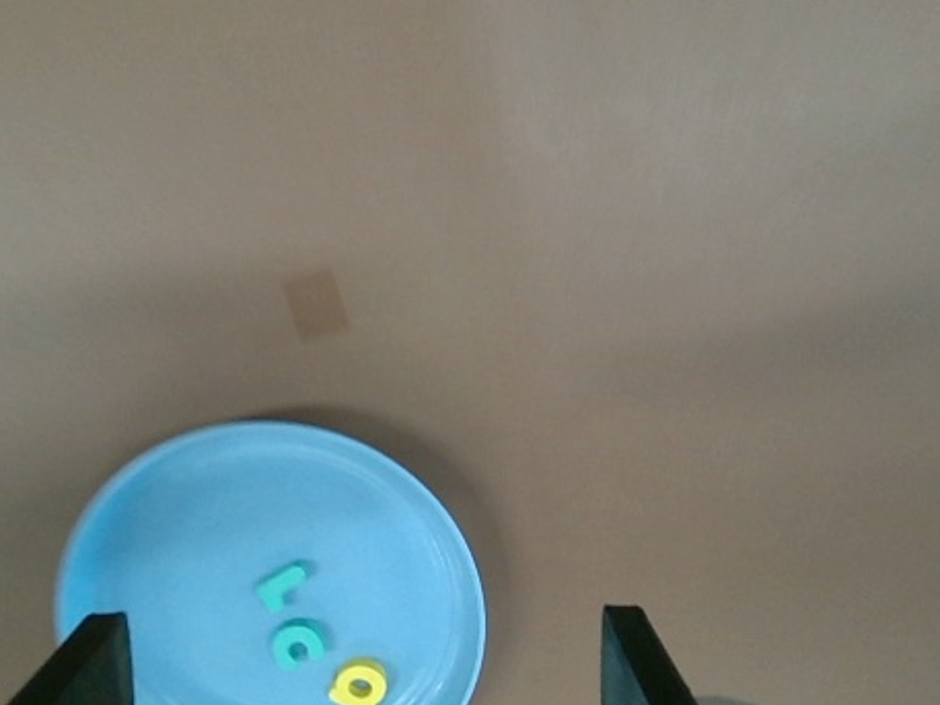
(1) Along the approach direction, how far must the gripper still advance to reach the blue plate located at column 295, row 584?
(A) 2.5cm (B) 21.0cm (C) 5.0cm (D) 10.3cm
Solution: (B)
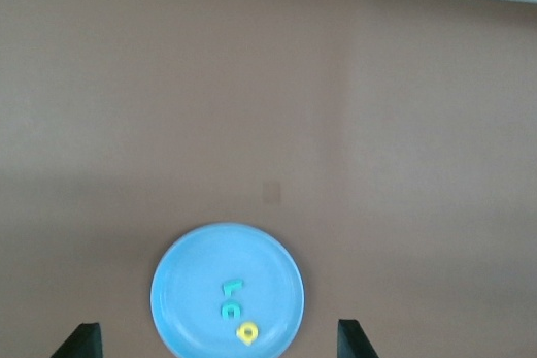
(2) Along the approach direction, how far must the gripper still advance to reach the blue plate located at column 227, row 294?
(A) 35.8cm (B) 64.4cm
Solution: (A)
